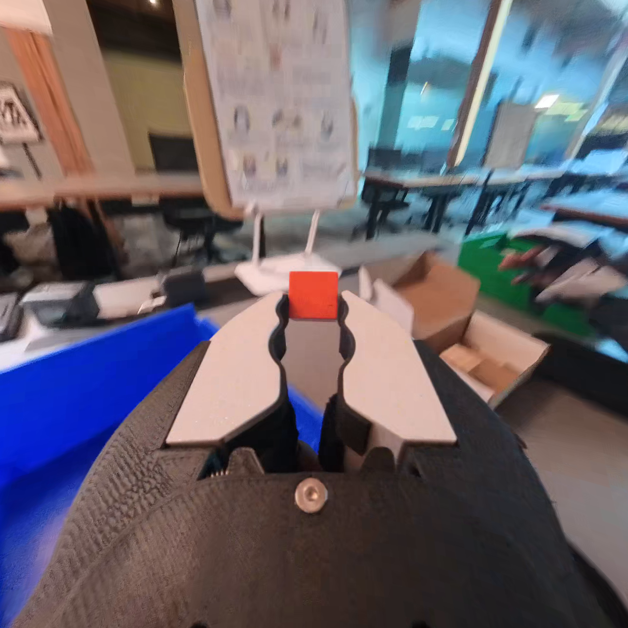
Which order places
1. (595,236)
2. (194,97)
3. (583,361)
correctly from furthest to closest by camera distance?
(194,97) > (583,361) > (595,236)

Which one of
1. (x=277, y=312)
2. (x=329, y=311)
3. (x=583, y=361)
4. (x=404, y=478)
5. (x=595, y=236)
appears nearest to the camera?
(x=404, y=478)

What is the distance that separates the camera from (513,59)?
4226 mm

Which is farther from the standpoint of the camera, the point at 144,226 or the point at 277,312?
the point at 144,226

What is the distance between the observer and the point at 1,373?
209mm

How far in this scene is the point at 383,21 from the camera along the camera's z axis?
4.421 meters

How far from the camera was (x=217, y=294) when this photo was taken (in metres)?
0.540

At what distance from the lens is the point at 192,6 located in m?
3.761

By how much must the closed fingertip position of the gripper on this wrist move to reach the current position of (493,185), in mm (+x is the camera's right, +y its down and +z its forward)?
(2193, -1555, 3077)

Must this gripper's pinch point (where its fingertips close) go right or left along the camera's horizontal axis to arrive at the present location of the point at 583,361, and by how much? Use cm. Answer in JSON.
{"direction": "right", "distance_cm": 39.1}

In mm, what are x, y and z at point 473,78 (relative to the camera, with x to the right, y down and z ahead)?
(2226, -3290, 3678)

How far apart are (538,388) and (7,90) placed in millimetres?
3045

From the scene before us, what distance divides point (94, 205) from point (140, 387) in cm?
173.1

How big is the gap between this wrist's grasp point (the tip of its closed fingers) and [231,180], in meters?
0.421

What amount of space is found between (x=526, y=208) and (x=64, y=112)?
6428 millimetres

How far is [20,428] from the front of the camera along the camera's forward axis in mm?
229

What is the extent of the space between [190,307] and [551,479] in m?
0.415

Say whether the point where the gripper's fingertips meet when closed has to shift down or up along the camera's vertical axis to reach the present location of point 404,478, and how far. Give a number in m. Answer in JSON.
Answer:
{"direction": "down", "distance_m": 0.042}

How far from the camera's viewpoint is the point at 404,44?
4.423 m

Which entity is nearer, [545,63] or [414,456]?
[414,456]

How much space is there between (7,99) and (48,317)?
2470 mm

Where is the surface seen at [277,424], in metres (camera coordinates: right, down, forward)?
(-0.010, 0.030, 0.072)

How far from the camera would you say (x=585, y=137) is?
4.515 m

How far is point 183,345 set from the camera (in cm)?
30.9

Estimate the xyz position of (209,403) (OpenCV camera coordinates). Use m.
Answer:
(-0.028, 0.024, 0.071)

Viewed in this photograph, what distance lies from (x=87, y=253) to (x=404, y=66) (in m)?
5.727

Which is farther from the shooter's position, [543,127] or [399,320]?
[543,127]
